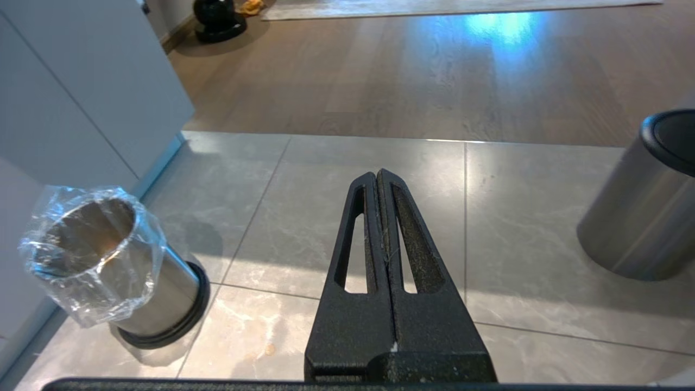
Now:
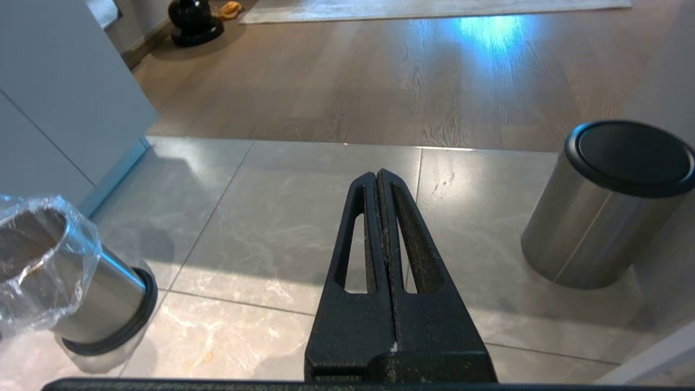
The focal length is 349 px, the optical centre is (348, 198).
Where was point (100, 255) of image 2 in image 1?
[164, 247]
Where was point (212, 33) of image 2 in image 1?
[235, 30]
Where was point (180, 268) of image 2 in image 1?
[231, 262]
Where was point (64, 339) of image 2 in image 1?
[122, 331]
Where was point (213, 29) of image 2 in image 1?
[236, 25]
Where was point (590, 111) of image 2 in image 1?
[632, 105]
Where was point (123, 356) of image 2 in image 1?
[183, 349]
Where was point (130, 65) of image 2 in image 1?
hidden
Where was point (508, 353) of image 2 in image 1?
[577, 344]
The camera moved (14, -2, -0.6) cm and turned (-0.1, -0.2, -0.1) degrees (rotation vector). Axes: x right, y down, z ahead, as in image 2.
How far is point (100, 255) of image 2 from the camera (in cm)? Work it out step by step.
In image 1: (164, 247)
Lens distortion: small
Without the rotation = (164, 247) rotated by (0.1, 0.2, 0.1) degrees = (166, 246)
Parallax in x = 166 - 100 = 66 px
Pixels from centre = 166 - 348 = -182 px
Depth = (focal length · move right - pixels from centre · move ahead) / parallax = (349 · 14 - (-182) · (-0.6)) / 66 = (4886 - 109.2) / 66 = 4776.8 / 66 = 72.4 cm
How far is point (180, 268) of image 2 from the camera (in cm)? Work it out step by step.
In image 1: (231, 262)
Lens distortion: small
Without the rotation = (231, 262) rotated by (0.1, 0.2, 0.1) degrees = (232, 261)
Parallax in x = 232 - 180 = 52 px
Pixels from centre = 232 - 348 = -116 px
Depth = (focal length · move right - pixels from centre · move ahead) / parallax = (349 · 14 - (-116) · (-0.6)) / 52 = (4886 - 69.6) / 52 = 4816.4 / 52 = 92.6 cm
